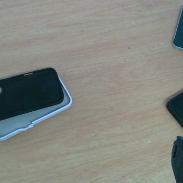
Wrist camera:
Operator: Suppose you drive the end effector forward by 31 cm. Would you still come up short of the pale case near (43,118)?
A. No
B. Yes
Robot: A.
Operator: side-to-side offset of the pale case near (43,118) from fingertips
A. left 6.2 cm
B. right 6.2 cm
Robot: A.
